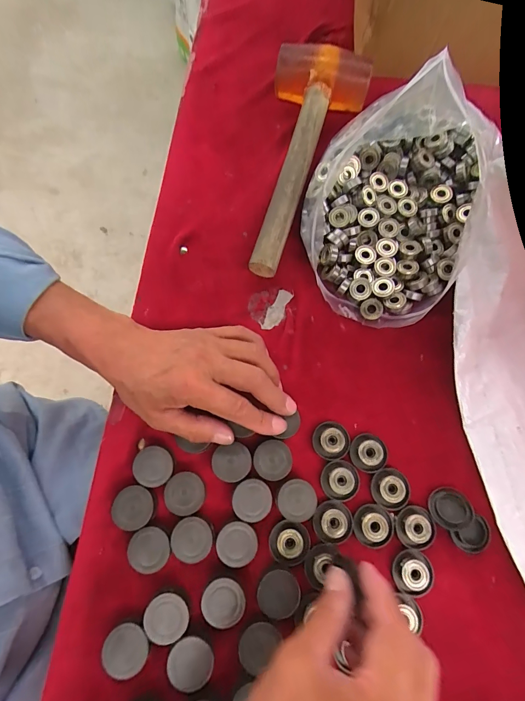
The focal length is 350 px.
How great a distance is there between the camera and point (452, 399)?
319 millimetres

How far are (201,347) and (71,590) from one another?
213 millimetres

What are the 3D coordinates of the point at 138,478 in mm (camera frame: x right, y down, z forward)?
(-103, 106, 290)

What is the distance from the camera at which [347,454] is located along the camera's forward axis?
12.24 inches

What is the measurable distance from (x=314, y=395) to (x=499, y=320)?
0.672ft

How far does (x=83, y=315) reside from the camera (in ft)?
0.984

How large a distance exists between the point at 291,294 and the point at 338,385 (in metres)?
0.103

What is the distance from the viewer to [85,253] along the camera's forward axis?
120.6 centimetres

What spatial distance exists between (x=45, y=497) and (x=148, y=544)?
155 mm

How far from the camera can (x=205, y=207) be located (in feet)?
1.215

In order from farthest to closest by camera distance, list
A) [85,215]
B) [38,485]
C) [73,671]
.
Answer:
[85,215], [38,485], [73,671]

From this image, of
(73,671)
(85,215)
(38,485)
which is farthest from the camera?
(85,215)

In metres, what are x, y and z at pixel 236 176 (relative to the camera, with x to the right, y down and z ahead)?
(-0.030, -0.197, 0.396)

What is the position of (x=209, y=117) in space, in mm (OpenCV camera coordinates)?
(-63, -276, 414)

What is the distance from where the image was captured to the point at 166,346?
0.286 meters

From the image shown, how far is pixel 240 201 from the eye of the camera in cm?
38.8

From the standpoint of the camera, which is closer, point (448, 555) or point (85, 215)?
point (448, 555)

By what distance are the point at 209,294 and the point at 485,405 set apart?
0.281m

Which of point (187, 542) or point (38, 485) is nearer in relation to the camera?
point (187, 542)

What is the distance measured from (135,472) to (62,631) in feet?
0.403

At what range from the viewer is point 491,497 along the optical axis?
29.9 cm

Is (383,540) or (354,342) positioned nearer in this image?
(383,540)

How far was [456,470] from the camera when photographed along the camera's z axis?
0.308m
